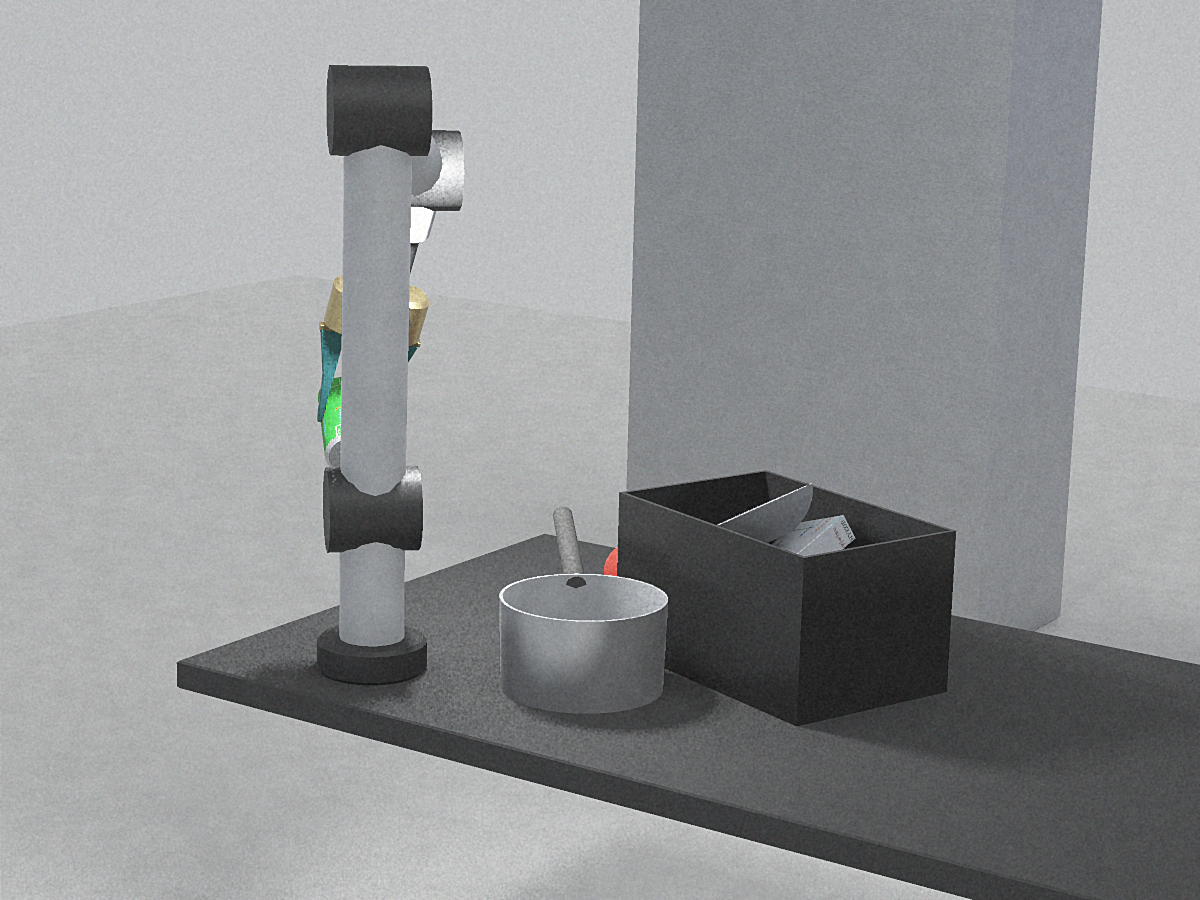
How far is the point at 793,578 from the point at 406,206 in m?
0.52

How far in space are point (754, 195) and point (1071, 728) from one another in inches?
94.91

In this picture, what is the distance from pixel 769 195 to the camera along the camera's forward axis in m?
4.69

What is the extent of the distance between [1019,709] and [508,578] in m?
0.68

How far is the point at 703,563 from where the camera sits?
8.211 feet

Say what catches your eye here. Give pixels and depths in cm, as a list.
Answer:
- pot [581, 649]: 241.6 cm

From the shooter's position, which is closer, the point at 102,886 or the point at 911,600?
the point at 911,600

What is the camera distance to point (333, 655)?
2.50 metres

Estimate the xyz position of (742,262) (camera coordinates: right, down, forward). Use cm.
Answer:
(27.3, -35.9, 474.8)

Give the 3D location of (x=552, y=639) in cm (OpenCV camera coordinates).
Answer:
(-4.6, 18.5, 241.9)

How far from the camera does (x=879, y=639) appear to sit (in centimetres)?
245.4

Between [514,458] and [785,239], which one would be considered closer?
[785,239]

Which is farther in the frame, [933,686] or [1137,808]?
[933,686]

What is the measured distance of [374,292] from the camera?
2405mm

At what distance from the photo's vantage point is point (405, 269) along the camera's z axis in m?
2.42

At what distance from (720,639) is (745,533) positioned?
111mm

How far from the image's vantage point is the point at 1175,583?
519.8cm

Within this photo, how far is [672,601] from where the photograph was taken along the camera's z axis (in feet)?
8.38
